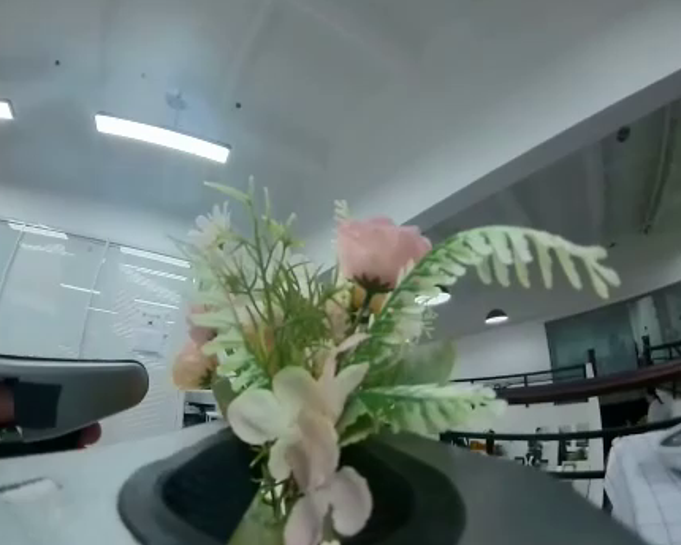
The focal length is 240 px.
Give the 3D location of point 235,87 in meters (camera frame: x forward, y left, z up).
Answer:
(2.048, 1.005, 1.979)

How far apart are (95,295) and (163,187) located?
1.605 m

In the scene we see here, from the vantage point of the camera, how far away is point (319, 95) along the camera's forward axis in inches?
90.26

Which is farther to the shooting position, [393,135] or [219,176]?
[219,176]

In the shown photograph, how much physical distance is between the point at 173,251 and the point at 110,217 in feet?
2.990

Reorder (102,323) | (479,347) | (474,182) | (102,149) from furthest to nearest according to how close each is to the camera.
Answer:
(479,347) > (102,149) > (102,323) > (474,182)

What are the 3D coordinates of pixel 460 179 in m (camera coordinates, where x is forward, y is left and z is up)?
(1.502, -0.789, 0.607)

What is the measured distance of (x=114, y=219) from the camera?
2051 mm

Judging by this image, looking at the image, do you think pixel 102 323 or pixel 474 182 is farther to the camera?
pixel 102 323

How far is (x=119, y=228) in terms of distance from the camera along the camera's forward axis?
81.31 inches

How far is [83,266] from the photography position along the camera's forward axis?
5.438 feet

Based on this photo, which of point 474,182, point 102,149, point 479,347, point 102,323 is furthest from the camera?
point 479,347

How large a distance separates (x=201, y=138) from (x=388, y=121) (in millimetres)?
1714

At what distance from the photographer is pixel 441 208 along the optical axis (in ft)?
5.400

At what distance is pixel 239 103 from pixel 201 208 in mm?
1446

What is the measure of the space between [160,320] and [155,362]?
0.449 meters

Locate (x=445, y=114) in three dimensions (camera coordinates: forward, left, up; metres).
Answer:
(1.672, -0.838, 1.209)

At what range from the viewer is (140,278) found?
2.055 meters

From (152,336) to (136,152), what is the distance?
2234 millimetres

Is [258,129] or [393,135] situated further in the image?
[258,129]

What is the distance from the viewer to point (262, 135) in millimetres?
2562

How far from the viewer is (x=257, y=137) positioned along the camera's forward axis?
256.5 centimetres

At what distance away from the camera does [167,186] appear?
8.280 feet
